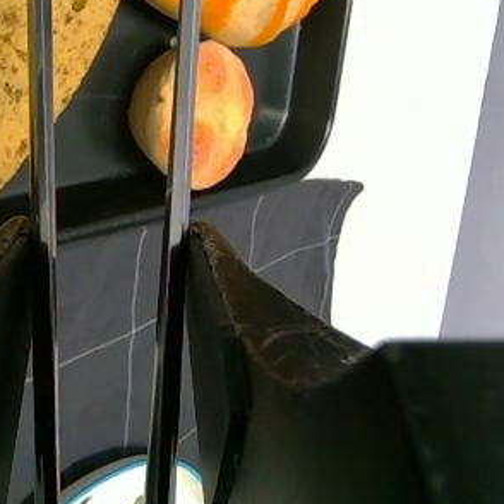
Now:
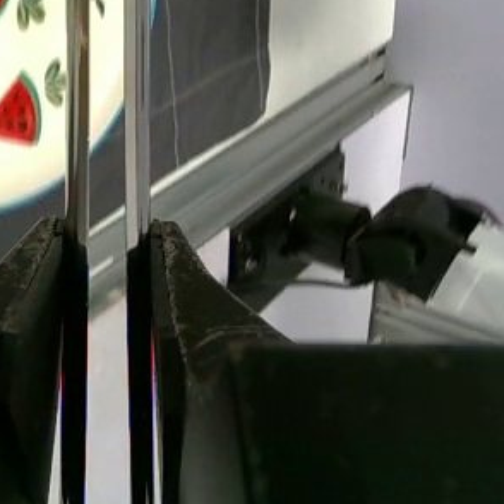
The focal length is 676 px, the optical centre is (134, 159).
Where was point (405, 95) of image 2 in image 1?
hidden
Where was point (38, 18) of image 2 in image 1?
out of view
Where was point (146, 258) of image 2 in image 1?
on the gripper
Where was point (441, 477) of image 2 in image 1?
on the gripper
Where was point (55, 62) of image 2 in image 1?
out of view
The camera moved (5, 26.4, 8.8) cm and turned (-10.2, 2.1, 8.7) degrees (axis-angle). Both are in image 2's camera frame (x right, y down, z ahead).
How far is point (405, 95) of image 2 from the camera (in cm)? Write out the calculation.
In image 1: hidden, so can't triangulate
Depth ≈ 78.6 cm
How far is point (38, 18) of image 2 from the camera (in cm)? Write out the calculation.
In image 1: out of view, so can't triangulate
Depth ≈ 32.4 cm
